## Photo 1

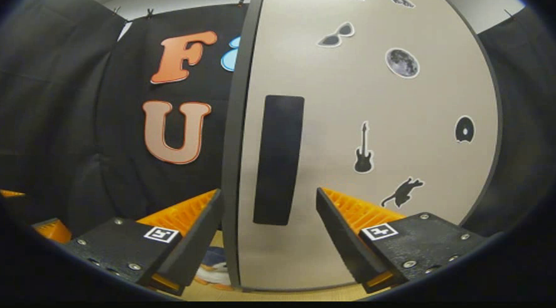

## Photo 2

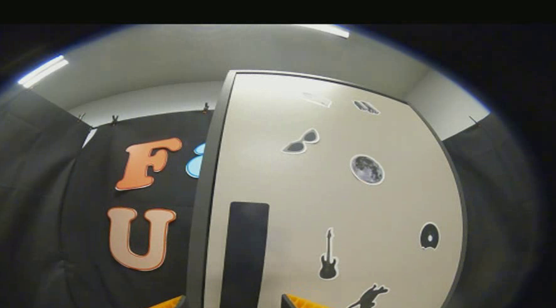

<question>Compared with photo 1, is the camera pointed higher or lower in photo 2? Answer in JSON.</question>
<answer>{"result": "higher"}</answer>
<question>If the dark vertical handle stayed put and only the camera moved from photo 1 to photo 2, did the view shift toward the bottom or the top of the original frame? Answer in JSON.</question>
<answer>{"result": "the top"}</answer>
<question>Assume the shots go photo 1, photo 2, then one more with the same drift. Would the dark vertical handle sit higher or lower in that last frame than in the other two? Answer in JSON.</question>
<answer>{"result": "lower"}</answer>
